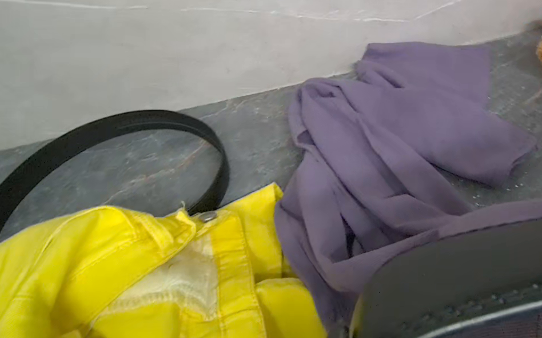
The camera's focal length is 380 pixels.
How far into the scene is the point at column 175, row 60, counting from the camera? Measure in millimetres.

Roughly 596 millimetres.

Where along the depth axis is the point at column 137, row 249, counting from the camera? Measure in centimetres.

Roughly 35.6 centimetres.

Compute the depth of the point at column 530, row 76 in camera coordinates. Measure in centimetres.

Roughly 56.3 centimetres.

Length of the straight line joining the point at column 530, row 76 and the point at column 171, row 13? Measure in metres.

Roughly 0.569 metres.

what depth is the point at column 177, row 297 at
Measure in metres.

Roughly 0.344 metres.

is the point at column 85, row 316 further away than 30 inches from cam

No.

